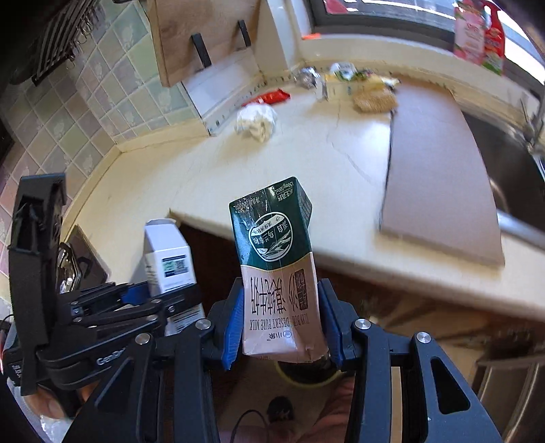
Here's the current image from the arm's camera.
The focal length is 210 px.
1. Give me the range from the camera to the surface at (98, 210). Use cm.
32.8 centimetres.
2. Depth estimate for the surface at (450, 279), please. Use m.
0.142 metres.
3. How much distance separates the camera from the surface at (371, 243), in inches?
7.0 inches.
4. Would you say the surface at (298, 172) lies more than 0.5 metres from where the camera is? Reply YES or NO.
NO.
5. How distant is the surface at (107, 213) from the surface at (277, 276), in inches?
15.3 inches.
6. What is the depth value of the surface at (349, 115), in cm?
30.4 centimetres.
